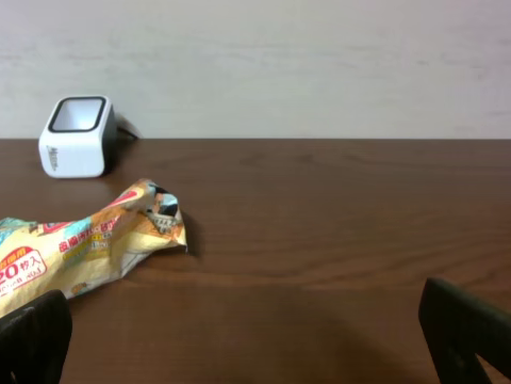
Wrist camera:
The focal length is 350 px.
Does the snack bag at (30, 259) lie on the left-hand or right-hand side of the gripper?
left

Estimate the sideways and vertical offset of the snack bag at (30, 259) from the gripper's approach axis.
left: 6in, down: 3in

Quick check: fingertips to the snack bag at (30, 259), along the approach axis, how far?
5in

